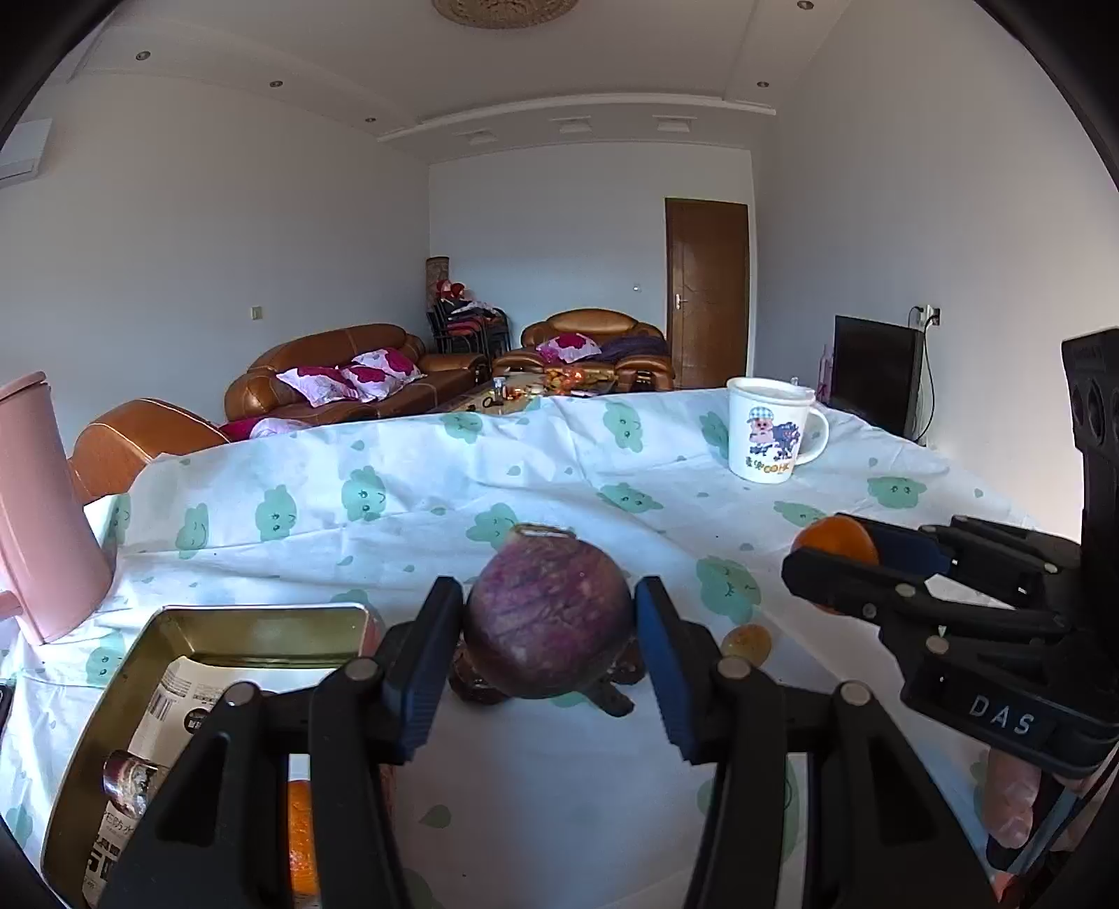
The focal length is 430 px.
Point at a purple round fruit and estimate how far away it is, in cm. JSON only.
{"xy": [550, 623], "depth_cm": 9.9}
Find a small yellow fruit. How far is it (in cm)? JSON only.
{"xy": [747, 642], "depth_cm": 19.1}
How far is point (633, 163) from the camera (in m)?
3.475
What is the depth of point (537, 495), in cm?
37.5
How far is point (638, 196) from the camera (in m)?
3.611
